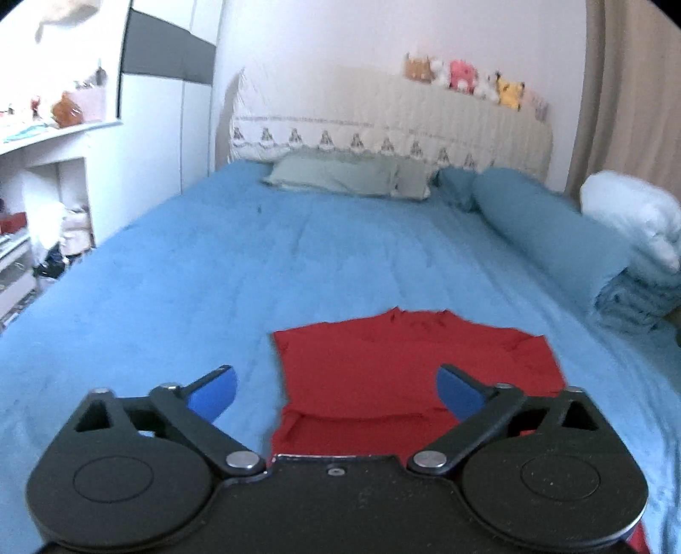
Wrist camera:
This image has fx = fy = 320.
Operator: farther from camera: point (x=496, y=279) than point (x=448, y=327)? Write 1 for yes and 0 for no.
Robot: 1
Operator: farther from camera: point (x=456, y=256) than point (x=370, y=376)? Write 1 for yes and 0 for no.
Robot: 1
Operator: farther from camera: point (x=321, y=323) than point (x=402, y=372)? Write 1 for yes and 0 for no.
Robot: 1
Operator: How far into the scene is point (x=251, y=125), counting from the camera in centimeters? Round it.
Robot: about 137 cm
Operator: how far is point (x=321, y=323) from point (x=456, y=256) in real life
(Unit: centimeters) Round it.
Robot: about 47 cm
